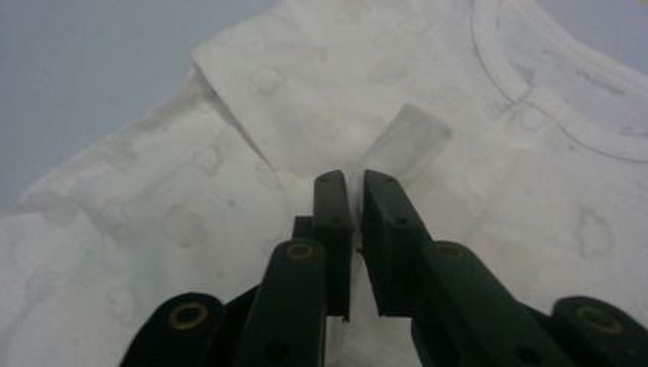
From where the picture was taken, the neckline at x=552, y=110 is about 0.138 m away.
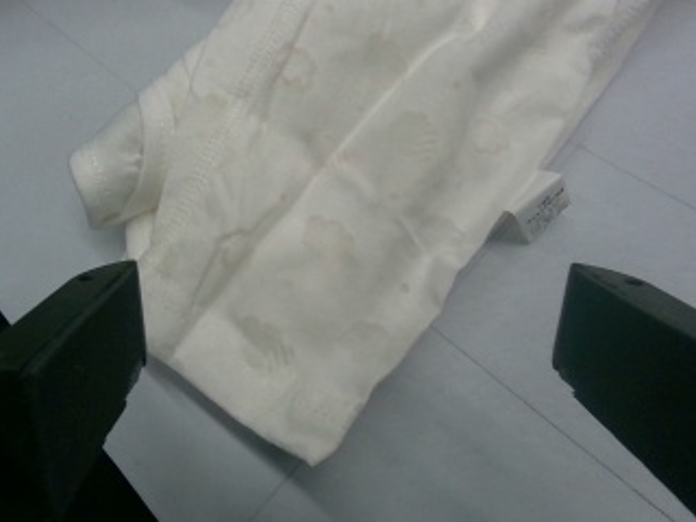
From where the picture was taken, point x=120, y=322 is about 0.082 m away.
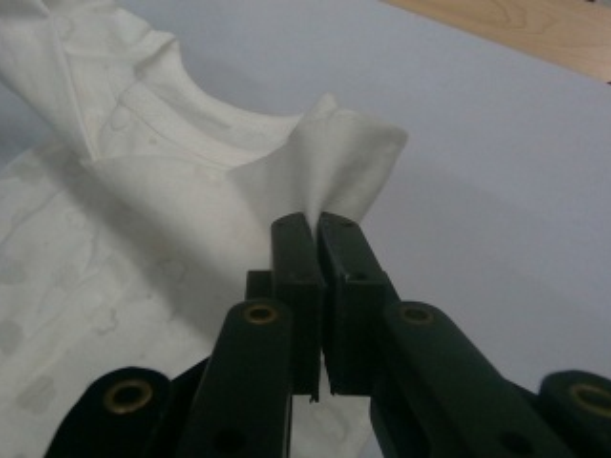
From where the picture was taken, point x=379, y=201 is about 0.226 m away.
